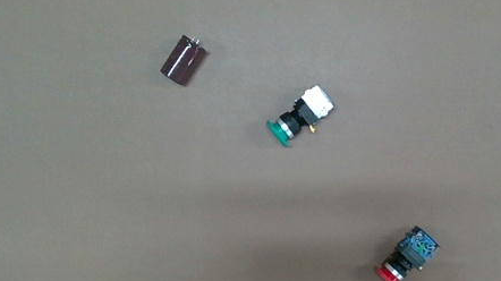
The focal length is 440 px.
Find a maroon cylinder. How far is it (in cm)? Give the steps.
Pixel: (188, 53)
Endpoints: (171, 79), (198, 39)
Apparent size = √((198 - 171)² + (79 - 39)²) = 48 px
Real size ≈ 5.6 cm
Depth = focal length × real size / apparent size = 440 × 5.6 / 48 = 51.3 cm
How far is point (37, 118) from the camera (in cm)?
52.9
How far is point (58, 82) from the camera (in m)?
0.524
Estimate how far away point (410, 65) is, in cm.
53.7
